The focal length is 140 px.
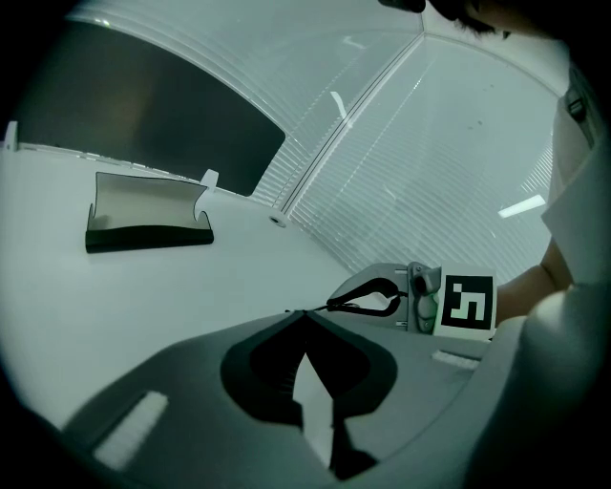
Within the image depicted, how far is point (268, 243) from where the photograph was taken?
12.25 inches

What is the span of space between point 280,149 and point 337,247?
0.417 m

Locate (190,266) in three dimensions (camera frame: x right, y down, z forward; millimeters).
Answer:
(-138, 29, 144)

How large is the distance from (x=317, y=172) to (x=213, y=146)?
436 mm

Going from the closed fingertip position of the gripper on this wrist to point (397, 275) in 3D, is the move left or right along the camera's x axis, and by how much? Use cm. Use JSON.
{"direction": "right", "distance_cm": 11.0}

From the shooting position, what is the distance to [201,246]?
178 mm

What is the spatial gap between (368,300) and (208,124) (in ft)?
2.020

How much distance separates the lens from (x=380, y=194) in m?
0.476

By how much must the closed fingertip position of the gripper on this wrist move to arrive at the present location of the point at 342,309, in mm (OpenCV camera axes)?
(39, 35, 66)

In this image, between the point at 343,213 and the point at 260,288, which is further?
the point at 343,213

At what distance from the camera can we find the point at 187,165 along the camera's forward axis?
0.849 feet

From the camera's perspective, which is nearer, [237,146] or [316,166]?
[237,146]

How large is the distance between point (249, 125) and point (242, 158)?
8.9 cm

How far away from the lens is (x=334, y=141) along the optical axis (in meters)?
0.544

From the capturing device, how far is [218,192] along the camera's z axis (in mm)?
359

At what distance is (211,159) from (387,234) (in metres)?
0.573

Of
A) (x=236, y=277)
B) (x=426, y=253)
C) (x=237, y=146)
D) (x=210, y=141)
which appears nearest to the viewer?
(x=236, y=277)

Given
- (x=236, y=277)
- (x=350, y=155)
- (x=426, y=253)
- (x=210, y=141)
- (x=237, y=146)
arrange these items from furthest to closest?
(x=350, y=155)
(x=426, y=253)
(x=237, y=146)
(x=210, y=141)
(x=236, y=277)

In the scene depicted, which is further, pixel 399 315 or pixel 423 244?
pixel 423 244

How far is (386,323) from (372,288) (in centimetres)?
5.2

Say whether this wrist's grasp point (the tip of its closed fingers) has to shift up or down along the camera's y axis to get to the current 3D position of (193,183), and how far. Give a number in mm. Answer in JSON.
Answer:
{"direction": "up", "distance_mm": 142}

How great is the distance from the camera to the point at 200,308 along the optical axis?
4.63 inches

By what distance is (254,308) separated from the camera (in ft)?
0.526

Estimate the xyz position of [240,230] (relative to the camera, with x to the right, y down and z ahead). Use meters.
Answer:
(-0.135, -0.025, 0.278)

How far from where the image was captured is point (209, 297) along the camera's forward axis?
0.438ft

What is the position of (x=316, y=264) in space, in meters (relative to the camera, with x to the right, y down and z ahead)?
(0.027, 0.057, 0.382)

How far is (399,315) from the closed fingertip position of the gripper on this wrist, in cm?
11.4
